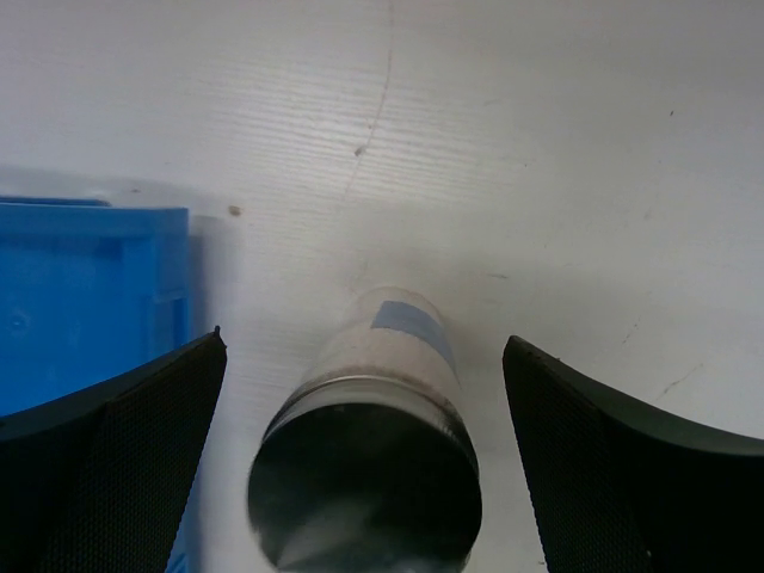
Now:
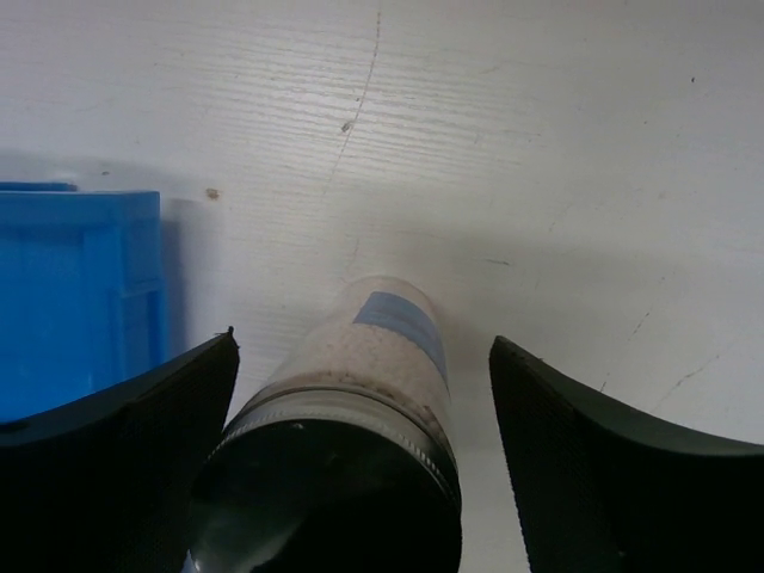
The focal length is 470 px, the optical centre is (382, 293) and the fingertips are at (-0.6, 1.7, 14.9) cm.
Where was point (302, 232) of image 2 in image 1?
[317, 246]
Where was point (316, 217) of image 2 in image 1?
[330, 233]
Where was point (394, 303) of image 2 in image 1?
[406, 310]
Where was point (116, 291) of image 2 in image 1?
[149, 298]
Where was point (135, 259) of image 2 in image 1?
[167, 268]
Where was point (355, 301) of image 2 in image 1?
[368, 309]
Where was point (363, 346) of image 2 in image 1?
[383, 345]
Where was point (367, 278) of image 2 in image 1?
[377, 289]
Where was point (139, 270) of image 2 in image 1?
[168, 279]
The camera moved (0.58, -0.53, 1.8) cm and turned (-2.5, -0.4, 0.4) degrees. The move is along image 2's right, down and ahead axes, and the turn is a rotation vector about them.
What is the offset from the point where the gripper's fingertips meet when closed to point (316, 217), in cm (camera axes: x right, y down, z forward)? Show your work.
In image 1: (330, 233)
Lens distortion: small
With the camera's turn undone = (330, 233) rotated by (2.5, 0.4, -0.4) degrees = (332, 212)
Shift in x = 332 − 316 = 16 px
Pixels from centre = 332 − 382 = -50 px
Depth = (focal length × move right − pixels from centre × move ahead) ÷ shift = (470 × 0.58 − (-50) × 1.8) ÷ 16 = (272.6 − (-90)) ÷ 16 = 362.6 ÷ 16 = 22.7 cm
Right of the camera = (x − centre x) × depth ÷ focal length = (316 − 382) × 22.7 ÷ 470 = -3.2 cm
Down from the camera = (y − centre y) × depth ÷ focal length = (217 − 293) × 22.7 ÷ 470 = -3.7 cm
Offset = (right, down, depth) − fingertips = (-3.2, -3.7, 22.7) − (-0.6, 1.7, 14.9) = (-2.6, -5.4, 7.8) cm
If I closed now, would that point be between the fingertips? no
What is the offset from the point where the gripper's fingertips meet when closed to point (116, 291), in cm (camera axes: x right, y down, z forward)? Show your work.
In image 1: (149, 298)
Lens distortion: small
With the camera's turn undone = (149, 298) rotated by (2.5, 0.4, -0.4) degrees = (153, 279)
Shift in x = 153 − 116 = 37 px
Pixels from centre = 153 − 382 = -229 px
Depth = (focal length × move right − pixels from centre × move ahead) ÷ shift = (470 × 0.58 − (-229) × 1.8) ÷ 37 = (272.6 − (-412.2)) ÷ 37 = 684.8 ÷ 37 = 18.5 cm
Right of the camera = (x − centre x) × depth ÷ focal length = (116 − 382) × 18.5 ÷ 470 = -10.5 cm
Down from the camera = (y − centre y) × depth ÷ focal length = (291 − 293) × 18.5 ÷ 470 = -0.1 cm
Offset = (right, down, depth) − fingertips = (-10.5, -0.1, 18.5) − (-0.6, 1.7, 14.9) = (-9.9, -1.8, 3.6) cm
If I closed now, would that point be between the fingertips? no
